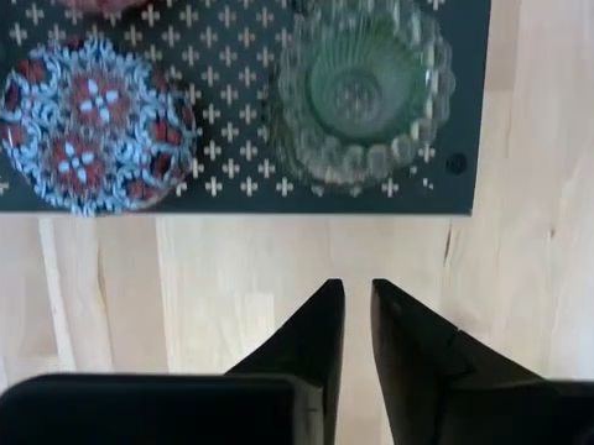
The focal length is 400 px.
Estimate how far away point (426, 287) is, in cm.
34.1
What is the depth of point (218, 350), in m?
0.348
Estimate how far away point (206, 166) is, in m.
0.181
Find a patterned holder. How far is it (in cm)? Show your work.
Location: (98, 130)
Edge pixels: (34, 187), (153, 68)
Size in pixels = √((153 - 34)² + (187 - 68)²) = 168 px
Real size ≈ 6.0 cm
Distance = focal length · real size / size in pixels = 400 · 6.0 / 168 = 14.3 cm
